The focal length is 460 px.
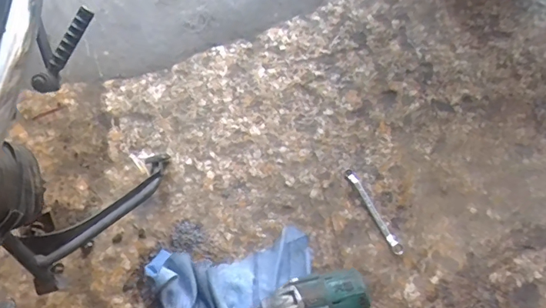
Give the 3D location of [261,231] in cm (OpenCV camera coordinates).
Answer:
(-1.5, 10.7, 64.0)

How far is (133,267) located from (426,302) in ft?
1.270

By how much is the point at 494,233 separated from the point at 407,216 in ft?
0.395

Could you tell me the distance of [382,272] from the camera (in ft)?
2.043

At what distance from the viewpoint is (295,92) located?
73.9 cm

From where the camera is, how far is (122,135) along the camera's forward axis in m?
0.693

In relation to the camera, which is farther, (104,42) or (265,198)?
(104,42)

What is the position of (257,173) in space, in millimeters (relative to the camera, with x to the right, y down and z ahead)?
(-23, 29, 677)

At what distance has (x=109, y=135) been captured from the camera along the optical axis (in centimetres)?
69.2

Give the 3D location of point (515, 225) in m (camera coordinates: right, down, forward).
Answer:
(0.342, 0.101, 0.653)

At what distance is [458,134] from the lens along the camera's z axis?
2.335 feet

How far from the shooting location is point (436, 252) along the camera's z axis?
0.634 metres

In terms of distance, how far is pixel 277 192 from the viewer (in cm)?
66.7

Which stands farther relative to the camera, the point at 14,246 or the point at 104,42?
the point at 104,42

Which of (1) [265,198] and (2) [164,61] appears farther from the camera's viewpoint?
(2) [164,61]

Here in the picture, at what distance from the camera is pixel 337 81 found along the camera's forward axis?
746 millimetres

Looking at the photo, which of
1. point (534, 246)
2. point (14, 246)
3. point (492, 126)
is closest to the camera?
point (14, 246)

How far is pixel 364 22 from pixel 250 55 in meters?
0.212

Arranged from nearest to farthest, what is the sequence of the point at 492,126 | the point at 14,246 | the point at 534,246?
the point at 14,246 < the point at 534,246 < the point at 492,126

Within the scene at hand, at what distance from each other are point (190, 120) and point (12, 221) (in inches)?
13.76

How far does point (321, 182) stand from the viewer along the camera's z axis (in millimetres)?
673

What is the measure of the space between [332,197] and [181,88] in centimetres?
29.2

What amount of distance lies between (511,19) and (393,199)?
42.2 cm
